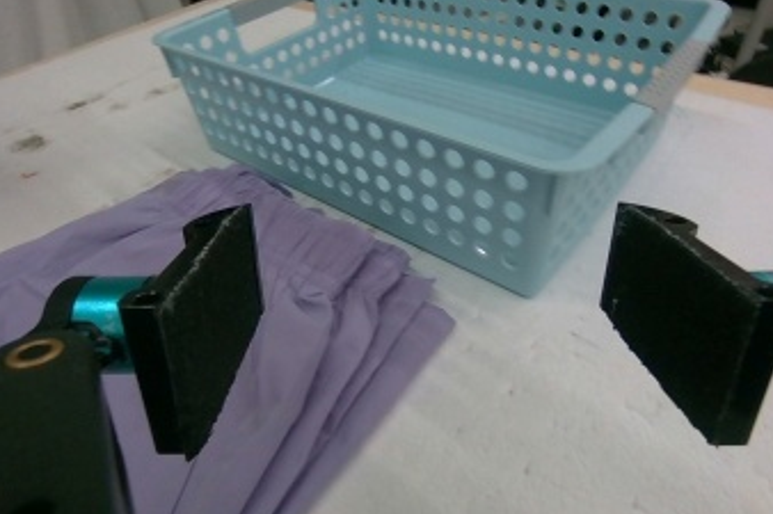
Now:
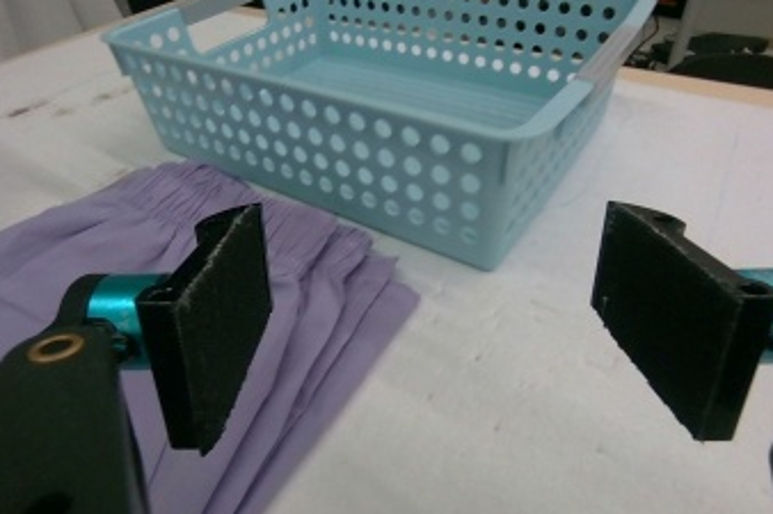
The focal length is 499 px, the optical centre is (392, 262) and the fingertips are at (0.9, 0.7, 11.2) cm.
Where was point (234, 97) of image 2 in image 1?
[278, 105]
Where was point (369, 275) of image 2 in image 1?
[404, 296]
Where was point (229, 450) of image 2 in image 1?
[257, 473]
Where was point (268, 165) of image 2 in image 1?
[310, 173]
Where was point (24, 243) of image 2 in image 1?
[73, 245]
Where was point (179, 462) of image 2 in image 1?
[208, 481]
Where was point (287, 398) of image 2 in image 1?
[315, 422]
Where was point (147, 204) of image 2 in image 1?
[189, 211]
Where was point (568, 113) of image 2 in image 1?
[623, 141]
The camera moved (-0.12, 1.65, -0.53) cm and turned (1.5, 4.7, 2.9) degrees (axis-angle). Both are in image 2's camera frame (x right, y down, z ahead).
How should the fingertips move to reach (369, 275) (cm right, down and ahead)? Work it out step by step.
Same point in image 1: (404, 296)
Lens distortion: small
Corrected for the turn = (404, 296) rotated by (-1.5, -4.7, -2.9) degrees = (365, 310)
Parallax in y = 310 − 275 = 35 px
Pixels from centre = 310 − 262 = 48 px
Depth = (focal length × move down − pixels from centre × move ahead) ÷ parallax = (499 × 1.65 − 48 × (-0.53)) ÷ 35 = (823.35 − (-25.44)) ÷ 35 = 848.79 ÷ 35 = 24.3 cm
Right of the camera = (x − centre x) × depth ÷ focal length = (369 − 392) × 24.3 ÷ 499 = -1.1 cm
Down from the camera = (y − centre y) × depth ÷ focal length = (275 − 262) × 24.3 ÷ 499 = 0.6 cm
From the fingertips = (right, down, depth) − fingertips = (-1.1, 0.6, 24.3) − (0.9, 0.7, 11.2) = (-2.0, -0.1, 13.1) cm
Would the fingertips close on that exact spot? no
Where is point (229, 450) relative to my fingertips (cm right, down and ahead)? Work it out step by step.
Same point in image 1: (257, 473)
Lens distortion: small
Corrected for the turn = (257, 473) rotated by (-1.5, -4.7, -2.9) degrees = (222, 502)
Parallax in y = 502 − 450 = 52 px
Pixels from centre = 502 − 262 = 240 px
Depth = (focal length × move down − pixels from centre × move ahead) ÷ parallax = (499 × 1.65 − 240 × (-0.53)) ÷ 52 = (823.35 − (-127.2)) ÷ 52 = 950.55 ÷ 52 = 18.3 cm
Right of the camera = (x − centre x) × depth ÷ focal length = (229 − 392) × 18.3 ÷ 499 = -6.0 cm
Down from the camera = (y − centre y) × depth ÷ focal length = (450 − 262) × 18.3 ÷ 499 = 6.9 cm
From the fingertips = (right, down, depth) − fingertips = (-6.0, 6.9, 18.3) − (0.9, 0.7, 11.2) = (-6.9, 6.2, 7.1) cm
Would the fingertips close on that exact spot? no
